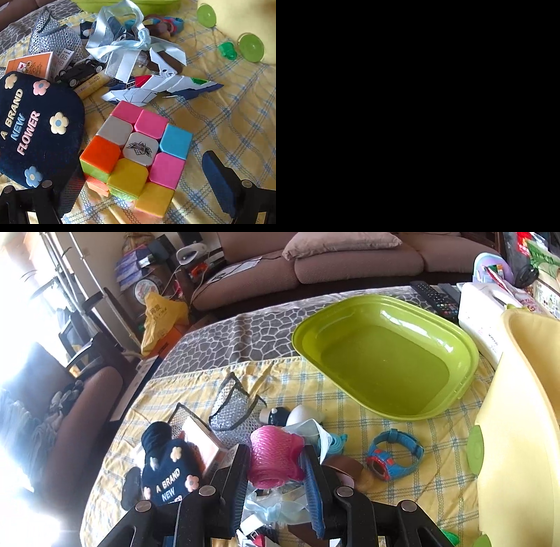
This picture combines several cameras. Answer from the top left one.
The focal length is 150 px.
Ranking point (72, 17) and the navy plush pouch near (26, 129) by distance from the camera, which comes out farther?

Point (72, 17).

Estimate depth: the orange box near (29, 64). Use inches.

6.2 inches.

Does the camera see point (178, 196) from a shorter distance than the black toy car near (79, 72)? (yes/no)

Yes.

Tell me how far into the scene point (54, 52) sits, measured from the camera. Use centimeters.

17.2 centimeters.

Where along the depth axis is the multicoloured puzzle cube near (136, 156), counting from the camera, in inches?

3.6 inches.

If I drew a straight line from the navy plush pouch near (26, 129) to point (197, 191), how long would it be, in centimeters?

17.7 centimeters.

